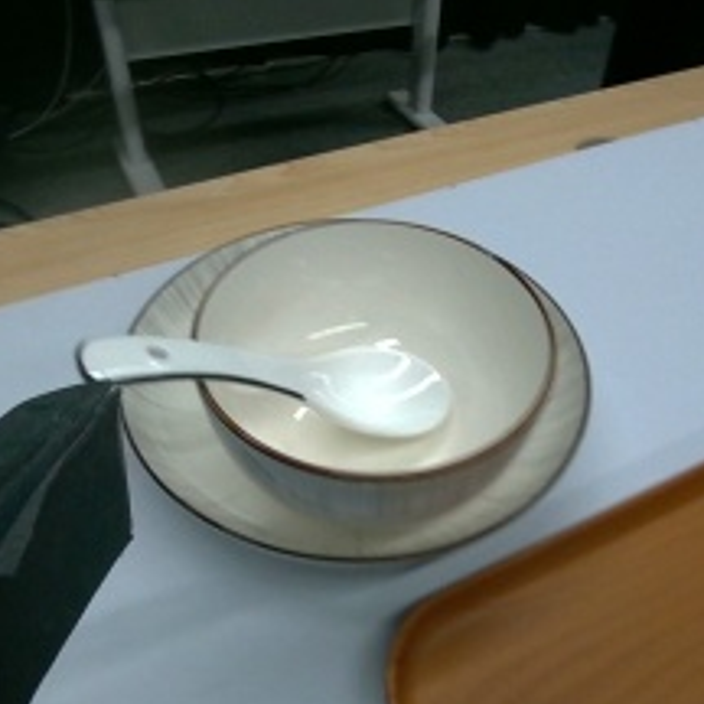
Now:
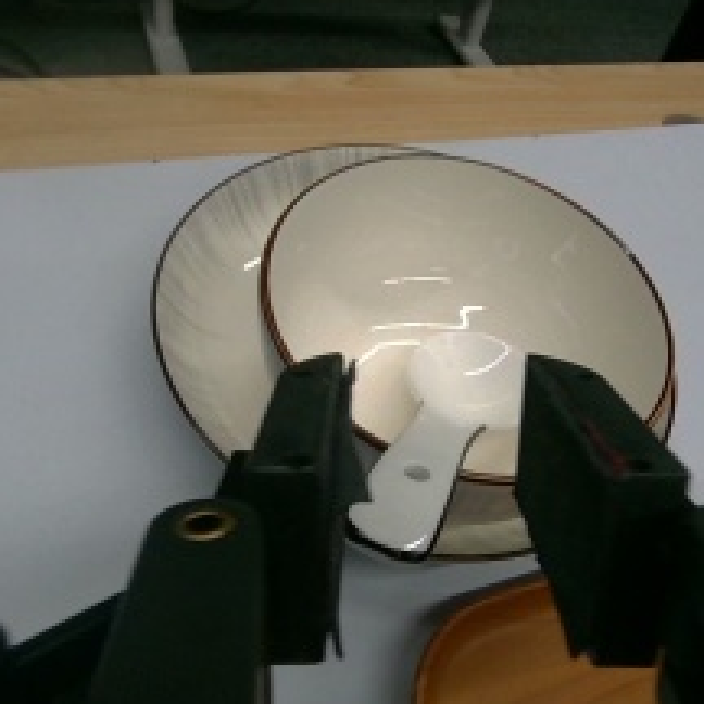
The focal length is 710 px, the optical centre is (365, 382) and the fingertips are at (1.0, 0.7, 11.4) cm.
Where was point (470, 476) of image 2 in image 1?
[385, 476]
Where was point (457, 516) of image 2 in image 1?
[398, 517]
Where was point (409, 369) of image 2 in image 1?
[319, 399]
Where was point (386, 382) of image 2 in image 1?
[315, 415]
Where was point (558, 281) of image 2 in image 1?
[456, 305]
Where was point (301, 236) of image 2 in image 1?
[227, 315]
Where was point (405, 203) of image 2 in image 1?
[313, 268]
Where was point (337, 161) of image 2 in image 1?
[252, 246]
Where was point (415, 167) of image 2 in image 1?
[315, 238]
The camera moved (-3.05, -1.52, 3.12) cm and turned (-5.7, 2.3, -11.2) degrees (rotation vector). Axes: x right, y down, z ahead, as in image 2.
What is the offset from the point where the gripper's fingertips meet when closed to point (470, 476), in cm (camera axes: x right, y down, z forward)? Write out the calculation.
Match in image 1: (385, 476)
Lens distortion: small
With the camera's turn undone = (385, 476) rotated by (5.7, -2.3, 11.2) degrees = (345, 405)
Disparity in x = 345 − 470 = -125 px
Pixels from centre = 345 − 365 = -20 px
Depth = (focal length × move right − pixels from centre × move ahead) ÷ disparity = (710 × (-3.05) − (-20) × 3.12) ÷ (-125) = (-2165.5 − (-62.4)) ÷ (-125) = -2103.1 ÷ (-125) = 16.8 cm
Right of the camera = (x − centre x) × depth ÷ focal length = (470 − 365) × 16.8 ÷ 710 = 2.5 cm
Down from the camera = (y − centre y) × depth ÷ focal length = (476 − 382) × 16.8 ÷ 710 = 2.2 cm
Offset = (right, down, depth) − fingertips = (2.5, 2.2, 16.8) − (1.0, 0.7, 11.4) = (1.5, 1.5, 5.4) cm
If I closed now, would that point be between the fingertips? no
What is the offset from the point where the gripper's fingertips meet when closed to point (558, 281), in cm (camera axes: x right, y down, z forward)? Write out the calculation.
Match in image 1: (456, 305)
Lens distortion: small
With the camera's turn undone = (456, 305) rotated by (5.7, -2.3, 11.2) degrees = (449, 250)
Disparity in x = 449 − 558 = -109 px
Pixels from centre = 449 − 365 = 84 px
Depth = (focal length × move right − pixels from centre × move ahead) ÷ disparity = (710 × (-3.05) − 84 × 3.12) ÷ (-109) = (-2165.5 − 262.08) ÷ (-109) = -2427.58 ÷ (-109) = 22.3 cm
Right of the camera = (x − centre x) × depth ÷ focal length = (558 − 365) × 22.3 ÷ 710 = 6.1 cm
Down from the camera = (y − centre y) × depth ÷ focal length = (281 − 382) × 22.3 ÷ 710 = -3.2 cm
Offset = (right, down, depth) − fingertips = (6.1, -3.2, 22.3) − (1.0, 0.7, 11.4) = (5.1, -3.9, 10.9) cm
If I closed now, would that point be between the fingertips? no
